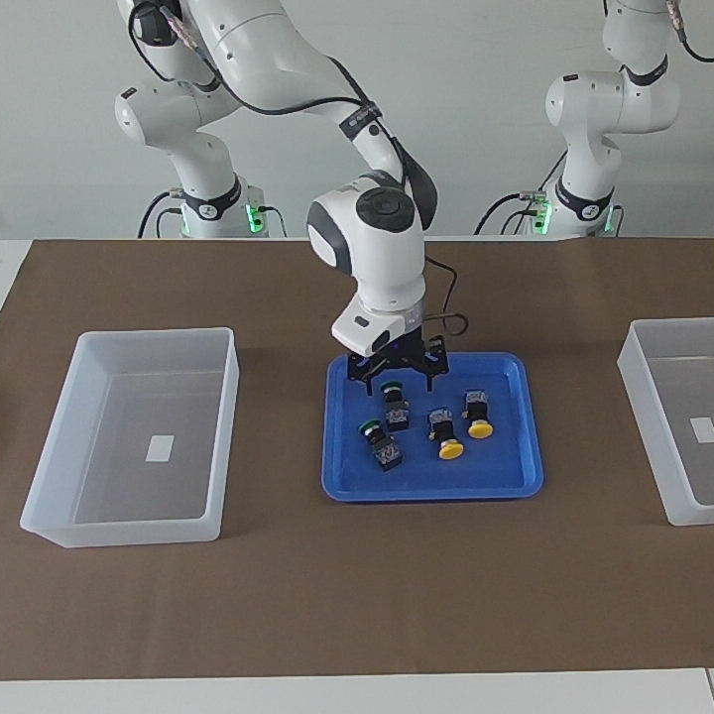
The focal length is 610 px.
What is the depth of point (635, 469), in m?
0.954
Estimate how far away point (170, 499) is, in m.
0.908
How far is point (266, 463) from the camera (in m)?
0.948
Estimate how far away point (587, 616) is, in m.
0.827
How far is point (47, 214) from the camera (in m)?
1.942
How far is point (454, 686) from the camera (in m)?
0.773
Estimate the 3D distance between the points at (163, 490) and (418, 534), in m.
0.391
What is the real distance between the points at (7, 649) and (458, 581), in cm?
59.5
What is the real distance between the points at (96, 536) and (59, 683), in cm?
18.3
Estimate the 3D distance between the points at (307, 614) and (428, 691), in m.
0.186
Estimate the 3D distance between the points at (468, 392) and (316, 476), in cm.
28.3
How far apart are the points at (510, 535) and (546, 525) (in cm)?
5.8
